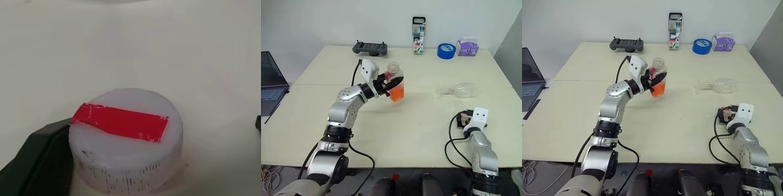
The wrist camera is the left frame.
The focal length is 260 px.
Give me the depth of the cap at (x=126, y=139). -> 7.9 centimeters
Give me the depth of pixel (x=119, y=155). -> 7.6 centimeters
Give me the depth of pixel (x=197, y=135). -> 9.7 centimeters
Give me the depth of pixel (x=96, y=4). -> 17.3 centimeters
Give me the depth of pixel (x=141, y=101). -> 8.8 centimeters
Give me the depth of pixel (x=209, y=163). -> 9.0 centimeters
